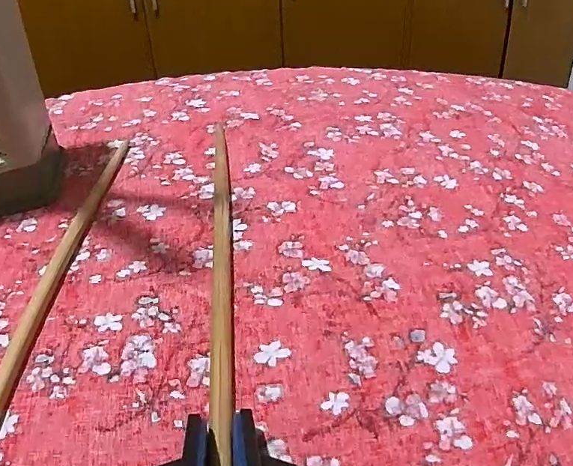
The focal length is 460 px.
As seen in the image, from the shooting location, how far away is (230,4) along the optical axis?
1.190m

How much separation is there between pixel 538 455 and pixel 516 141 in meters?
0.210

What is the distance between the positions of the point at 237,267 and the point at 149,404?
0.064 m

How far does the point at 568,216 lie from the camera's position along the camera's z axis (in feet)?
0.694

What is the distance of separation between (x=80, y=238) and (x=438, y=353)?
5.93 inches

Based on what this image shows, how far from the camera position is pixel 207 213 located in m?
0.200

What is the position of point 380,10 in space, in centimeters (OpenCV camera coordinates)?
(30.2, -68.3, 127.7)

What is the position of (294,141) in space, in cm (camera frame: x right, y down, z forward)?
(0.5, -4.9, 24.8)

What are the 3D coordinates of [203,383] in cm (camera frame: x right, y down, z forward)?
(-2.5, 4.6, 13.4)

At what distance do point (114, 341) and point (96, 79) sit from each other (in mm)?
1290

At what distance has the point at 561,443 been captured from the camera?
0.385ft

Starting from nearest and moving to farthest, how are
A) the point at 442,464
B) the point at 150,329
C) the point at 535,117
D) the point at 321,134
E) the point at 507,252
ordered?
the point at 442,464 < the point at 150,329 < the point at 507,252 < the point at 321,134 < the point at 535,117

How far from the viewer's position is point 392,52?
4.534ft

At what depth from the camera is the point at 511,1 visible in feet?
4.267

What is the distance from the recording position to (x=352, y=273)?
0.566ft

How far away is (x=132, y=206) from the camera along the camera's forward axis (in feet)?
0.668

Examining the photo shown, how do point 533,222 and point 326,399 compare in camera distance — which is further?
point 533,222

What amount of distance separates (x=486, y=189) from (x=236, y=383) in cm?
16.3

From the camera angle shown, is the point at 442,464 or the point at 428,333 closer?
the point at 442,464

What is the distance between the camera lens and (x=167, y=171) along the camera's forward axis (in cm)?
22.6

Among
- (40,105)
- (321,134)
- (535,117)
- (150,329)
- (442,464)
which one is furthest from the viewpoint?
(535,117)

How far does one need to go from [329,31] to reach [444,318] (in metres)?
1.312

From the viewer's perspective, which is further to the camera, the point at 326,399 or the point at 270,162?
the point at 270,162
